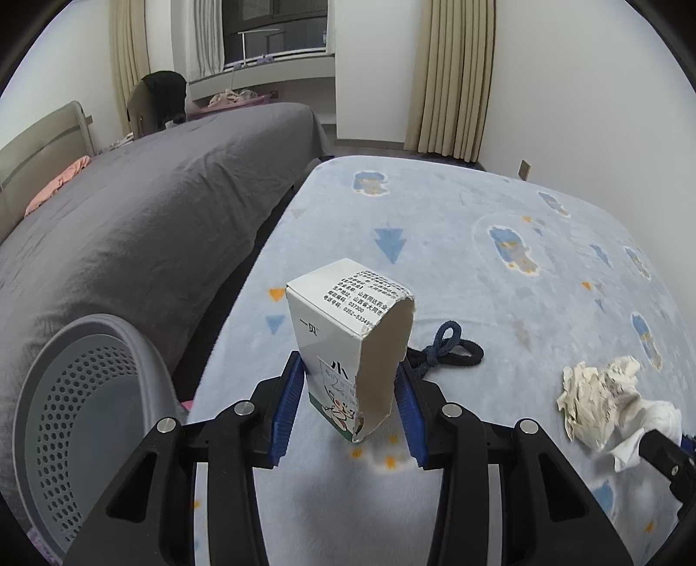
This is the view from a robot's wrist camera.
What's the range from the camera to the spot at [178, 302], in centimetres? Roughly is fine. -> 43 centimetres
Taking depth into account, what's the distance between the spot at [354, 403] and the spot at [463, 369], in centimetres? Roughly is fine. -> 11 centimetres
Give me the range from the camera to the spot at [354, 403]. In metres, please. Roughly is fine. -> 0.10 metres
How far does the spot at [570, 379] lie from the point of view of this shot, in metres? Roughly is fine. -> 0.15 metres
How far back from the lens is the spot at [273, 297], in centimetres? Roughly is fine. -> 21 centimetres
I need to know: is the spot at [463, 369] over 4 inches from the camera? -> Yes
